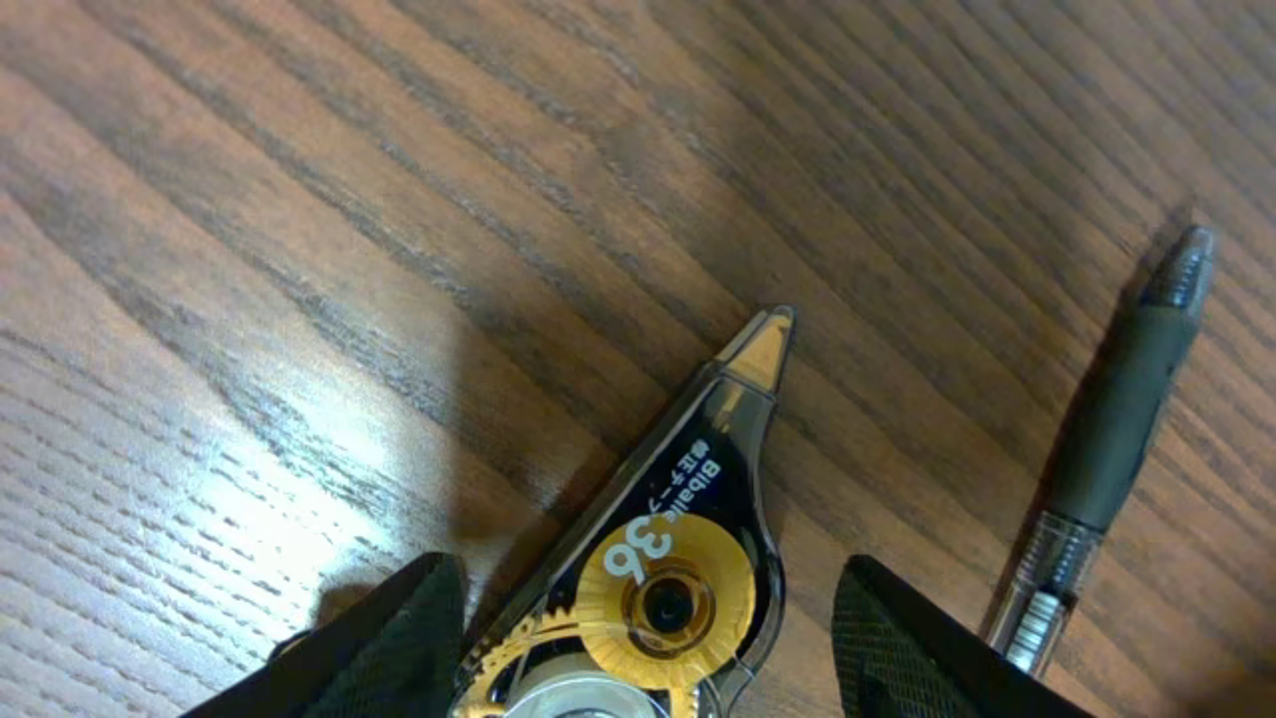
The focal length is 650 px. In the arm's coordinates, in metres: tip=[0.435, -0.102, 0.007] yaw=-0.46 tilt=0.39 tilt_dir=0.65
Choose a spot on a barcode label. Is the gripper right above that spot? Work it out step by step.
Barcode label: at (1043, 607)
Where the gripper would land: (633, 580)
Offset right in the image ≈ 0.075 m
Offset up in the image ≈ -0.012 m
Image right, in the arm's axes = (cos(yaw), sin(yaw)) = (cos(-0.46), sin(-0.46)) = (0.896, -0.444)
Image up, in the arm's axes = (-sin(yaw), cos(yaw)) = (0.444, 0.896)
Move = offset right × image right + offset up × image up = 0.075 × (0.896, -0.444) + (-0.012) × (0.444, 0.896) = (0.062, -0.044) m
New position = tip + move = (0.435, -0.102) + (0.062, -0.044) = (0.497, -0.146) m
Distance to move = √(0.062² + (-0.044)²) = 0.076 m
Lined up (within 0.02 m)? 0.076 ≥ 0.02, so no
